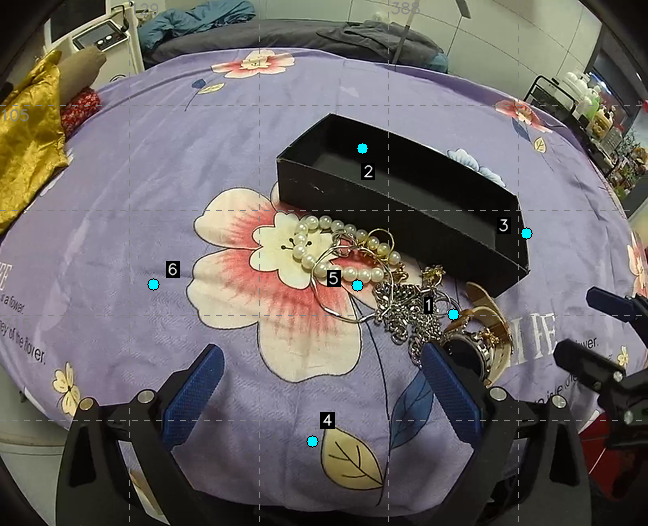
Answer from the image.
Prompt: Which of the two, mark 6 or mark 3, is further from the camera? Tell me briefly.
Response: Between mark 6 and mark 3, the more distant from the lens is mark 3.

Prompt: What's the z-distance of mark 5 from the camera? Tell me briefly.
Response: The camera sees mark 5 at a depth of 16.3cm.

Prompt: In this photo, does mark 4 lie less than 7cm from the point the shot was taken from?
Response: No

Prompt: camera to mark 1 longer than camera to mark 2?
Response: No

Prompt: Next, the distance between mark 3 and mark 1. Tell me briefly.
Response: From mark 3 to mark 1 it is 15.7cm.

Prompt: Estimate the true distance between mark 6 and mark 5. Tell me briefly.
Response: Between mark 6 and mark 5, the distance is 14.0cm.

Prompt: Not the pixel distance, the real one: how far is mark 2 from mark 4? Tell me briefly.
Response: From mark 2 to mark 4 it is 23.8cm.

